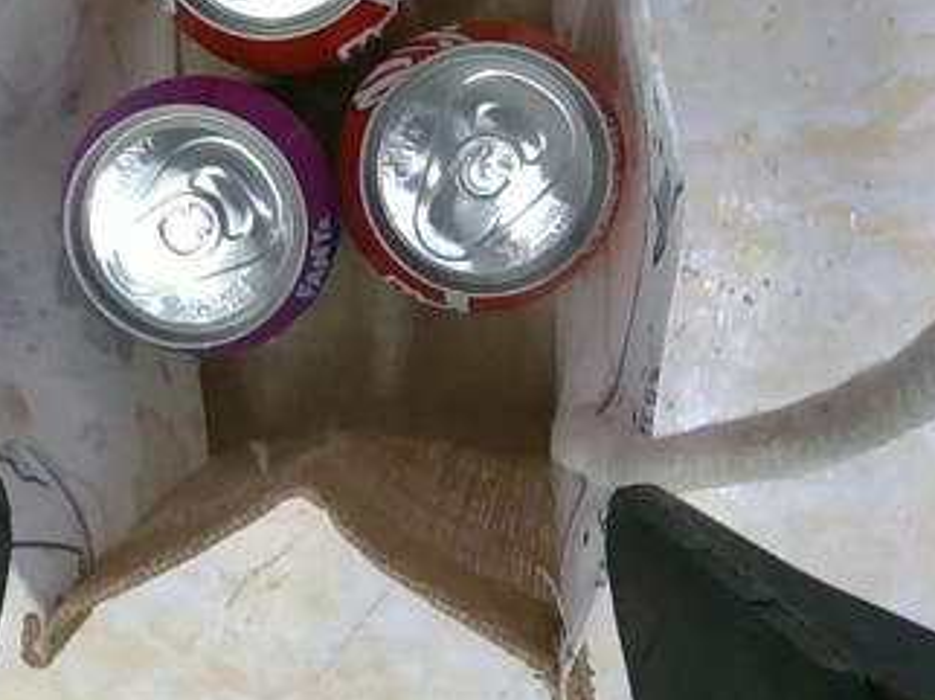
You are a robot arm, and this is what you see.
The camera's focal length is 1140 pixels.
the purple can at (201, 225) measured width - 2.4 in.
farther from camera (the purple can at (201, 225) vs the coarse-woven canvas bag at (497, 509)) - The coarse-woven canvas bag.
